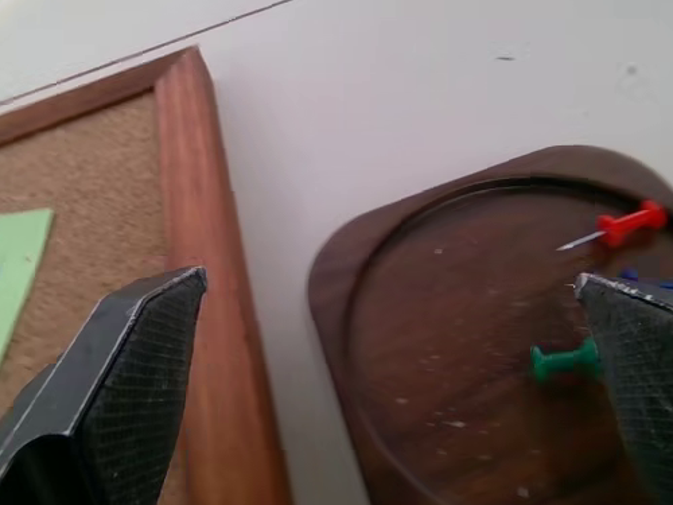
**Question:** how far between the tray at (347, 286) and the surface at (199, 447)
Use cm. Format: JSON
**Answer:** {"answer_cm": 5.1}

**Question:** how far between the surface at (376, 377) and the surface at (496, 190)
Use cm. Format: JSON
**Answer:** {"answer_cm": 6.2}

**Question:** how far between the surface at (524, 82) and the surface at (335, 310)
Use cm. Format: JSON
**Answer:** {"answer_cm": 10.4}

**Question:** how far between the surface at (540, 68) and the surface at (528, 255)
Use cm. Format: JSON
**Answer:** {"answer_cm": 8.2}

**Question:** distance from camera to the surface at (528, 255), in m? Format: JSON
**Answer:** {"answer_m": 0.131}

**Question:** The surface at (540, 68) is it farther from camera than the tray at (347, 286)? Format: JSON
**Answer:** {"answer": true}

